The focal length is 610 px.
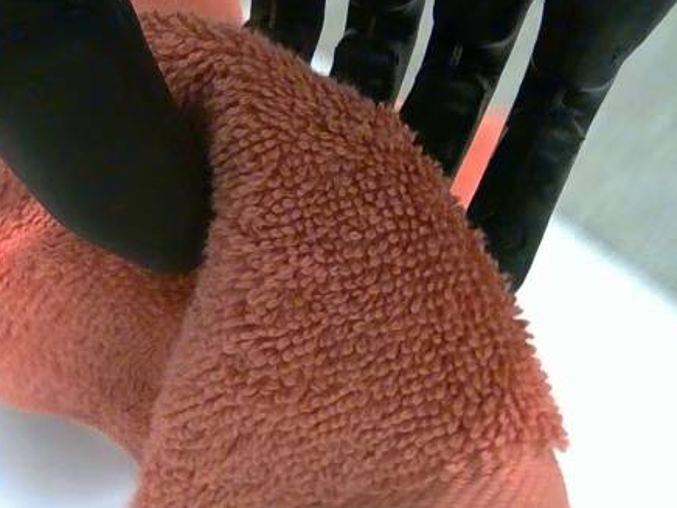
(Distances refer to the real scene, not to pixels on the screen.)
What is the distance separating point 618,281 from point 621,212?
68 millimetres

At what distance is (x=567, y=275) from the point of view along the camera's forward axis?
1.712 ft

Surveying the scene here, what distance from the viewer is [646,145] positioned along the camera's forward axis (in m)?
0.56

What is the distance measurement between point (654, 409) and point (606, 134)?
271mm

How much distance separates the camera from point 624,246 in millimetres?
592

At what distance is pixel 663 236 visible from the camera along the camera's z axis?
22.63 inches

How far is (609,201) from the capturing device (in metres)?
0.59

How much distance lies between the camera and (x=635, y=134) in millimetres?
564

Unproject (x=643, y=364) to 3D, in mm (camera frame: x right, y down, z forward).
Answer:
(220, 80, 452)

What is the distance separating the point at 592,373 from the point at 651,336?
11.9cm

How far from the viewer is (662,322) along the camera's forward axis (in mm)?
531

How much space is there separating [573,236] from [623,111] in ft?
0.39

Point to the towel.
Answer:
(348, 414)

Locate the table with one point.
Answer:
(674, 382)

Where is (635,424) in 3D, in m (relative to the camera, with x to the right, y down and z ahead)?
(0.182, 0.105, 0.381)

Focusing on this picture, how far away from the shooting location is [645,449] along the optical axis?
1.194 feet
